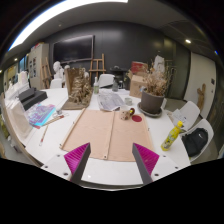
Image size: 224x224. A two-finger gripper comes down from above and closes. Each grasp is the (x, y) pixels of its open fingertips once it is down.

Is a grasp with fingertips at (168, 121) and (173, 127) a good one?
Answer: No

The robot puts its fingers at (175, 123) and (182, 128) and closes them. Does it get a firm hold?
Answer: Yes

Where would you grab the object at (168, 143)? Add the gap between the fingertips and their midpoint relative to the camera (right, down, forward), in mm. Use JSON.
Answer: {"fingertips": [[176, 123], [181, 129]], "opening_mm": 48, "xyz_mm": [362, 79, 367]}

